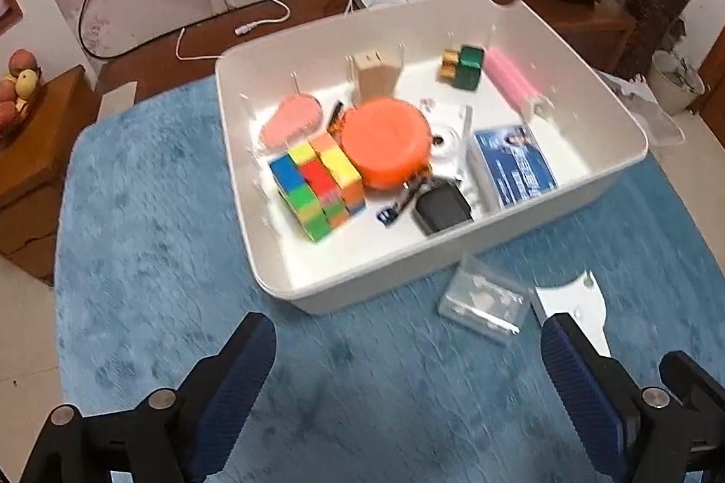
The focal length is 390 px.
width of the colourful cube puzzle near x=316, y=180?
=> I'd say 6 cm.
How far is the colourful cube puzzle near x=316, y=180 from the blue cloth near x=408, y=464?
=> Around 22 cm.
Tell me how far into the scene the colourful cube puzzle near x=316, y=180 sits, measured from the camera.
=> I'd estimate 28 cm.
